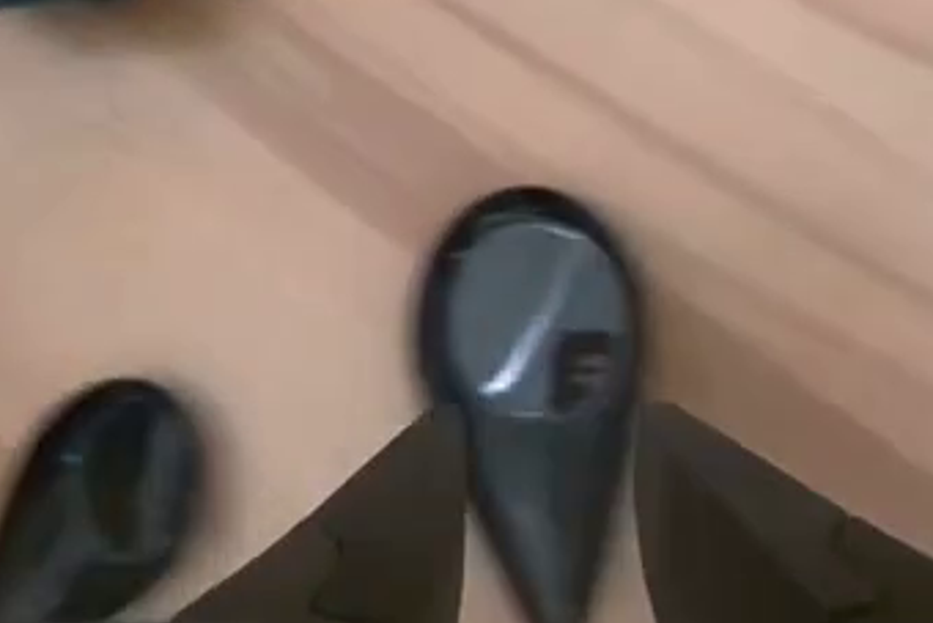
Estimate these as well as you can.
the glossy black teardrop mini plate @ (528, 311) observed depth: 181 millimeters
